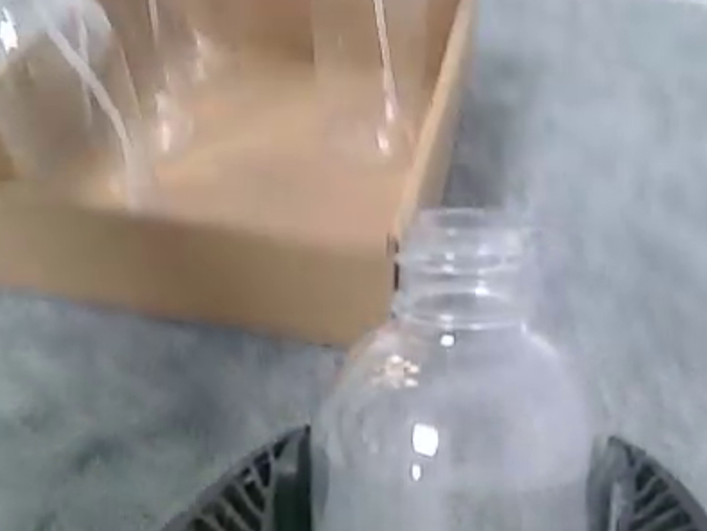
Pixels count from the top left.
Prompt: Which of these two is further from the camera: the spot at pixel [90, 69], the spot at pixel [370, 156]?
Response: The spot at pixel [370, 156].

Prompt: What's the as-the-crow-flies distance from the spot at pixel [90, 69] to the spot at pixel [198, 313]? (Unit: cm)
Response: 7.8 centimeters.

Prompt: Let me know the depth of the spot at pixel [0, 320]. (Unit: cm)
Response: 27.6 centimeters.

